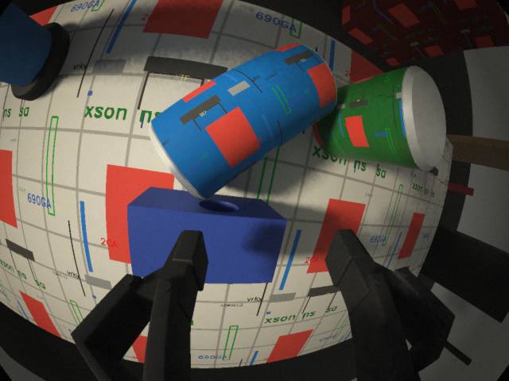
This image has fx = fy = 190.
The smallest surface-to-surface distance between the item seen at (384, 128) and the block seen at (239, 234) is 8 cm.
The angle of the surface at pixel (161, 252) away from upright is 90°.
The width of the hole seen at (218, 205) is 3 cm.
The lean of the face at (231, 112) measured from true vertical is 83°.
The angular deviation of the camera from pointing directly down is 20°.
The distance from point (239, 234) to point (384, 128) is 11 cm.
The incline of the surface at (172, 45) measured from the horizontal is 0°.
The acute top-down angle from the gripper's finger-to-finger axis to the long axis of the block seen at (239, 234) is 9°.
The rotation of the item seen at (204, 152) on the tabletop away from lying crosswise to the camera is 34°.
